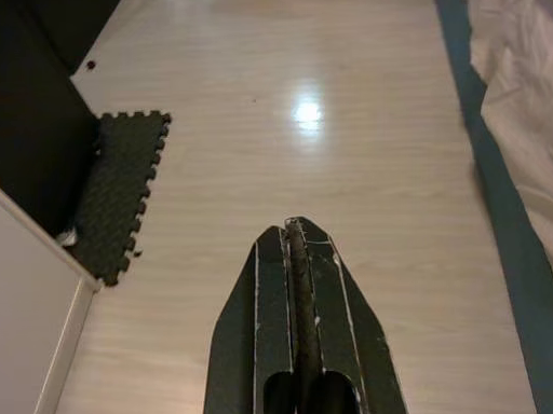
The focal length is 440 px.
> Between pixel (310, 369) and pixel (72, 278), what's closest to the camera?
pixel (310, 369)
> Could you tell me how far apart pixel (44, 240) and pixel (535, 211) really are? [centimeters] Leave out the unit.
81.4
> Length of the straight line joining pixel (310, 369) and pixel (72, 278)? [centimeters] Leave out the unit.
92.3
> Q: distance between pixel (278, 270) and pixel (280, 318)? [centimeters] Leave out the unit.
1.2
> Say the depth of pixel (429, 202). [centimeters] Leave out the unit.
98.7
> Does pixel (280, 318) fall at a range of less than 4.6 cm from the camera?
no
